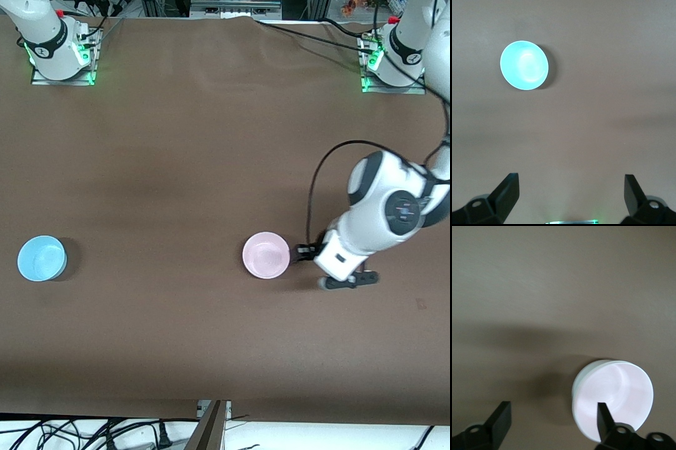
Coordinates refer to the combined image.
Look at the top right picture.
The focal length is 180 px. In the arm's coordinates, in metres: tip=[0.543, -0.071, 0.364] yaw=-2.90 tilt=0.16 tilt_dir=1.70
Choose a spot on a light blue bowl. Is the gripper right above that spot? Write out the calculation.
Light blue bowl: pixel (524, 64)
Where the gripper would land: (582, 98)
Error right in the image: about -0.153 m
Error up in the image: about 0.096 m
Image right, in the arm's axes = (cos(yaw), sin(yaw)) = (cos(-2.90), sin(-2.90)) = (-0.971, -0.239)
Image up, in the arm's axes = (-sin(yaw), cos(yaw)) = (0.239, -0.971)
Move = error right * image right + error up * image up = -0.153 * (-0.971, -0.239) + 0.096 * (0.239, -0.971) = (0.172, -0.057) m
Goal = tip + move = (0.543, -0.071) + (0.172, -0.057) = (0.715, -0.128) m
Length of the move = sqrt(0.172^2 + (-0.057)^2) = 0.181 m
Lined up (within 0.02 m)? 0.181 >= 0.02, so no
